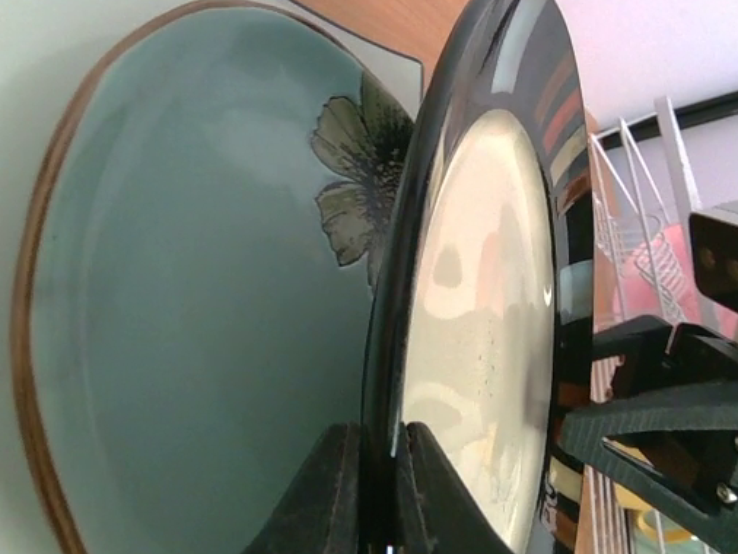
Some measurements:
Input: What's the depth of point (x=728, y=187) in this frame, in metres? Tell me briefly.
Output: The range from the camera to point (x=728, y=187) is 0.879m.
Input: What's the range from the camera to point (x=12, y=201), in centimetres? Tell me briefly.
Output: Seen from the camera, point (x=12, y=201) lies at a depth of 11.3cm.
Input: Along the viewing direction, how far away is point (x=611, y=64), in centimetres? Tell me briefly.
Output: In this image, the depth of point (x=611, y=64) is roughly 69.2cm.
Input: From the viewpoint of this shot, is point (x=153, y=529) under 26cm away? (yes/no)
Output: Yes.
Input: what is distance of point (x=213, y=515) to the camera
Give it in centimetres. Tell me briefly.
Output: In this image, the depth of point (x=213, y=515) is roughly 14.4cm.
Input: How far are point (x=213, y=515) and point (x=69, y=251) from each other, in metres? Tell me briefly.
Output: Taking depth into account, point (x=213, y=515) and point (x=69, y=251) are 0.073m apart.
